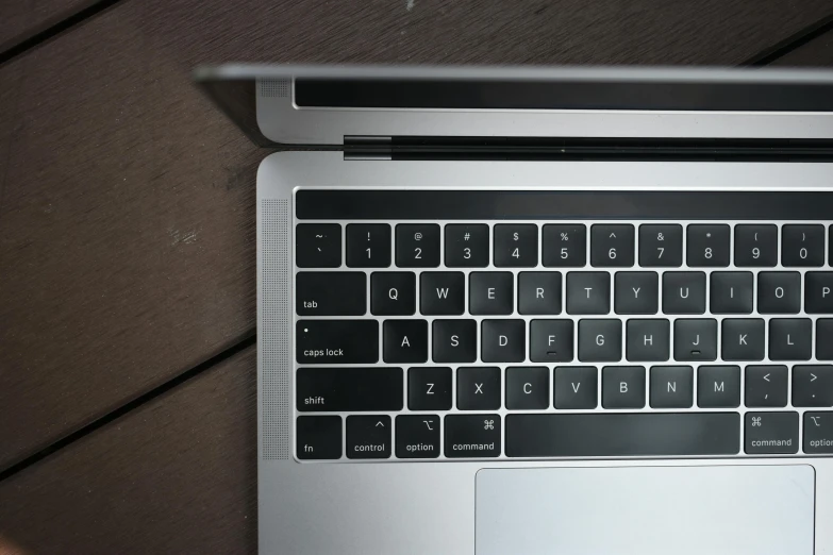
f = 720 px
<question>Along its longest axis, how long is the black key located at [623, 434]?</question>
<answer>9.2cm.</answer>
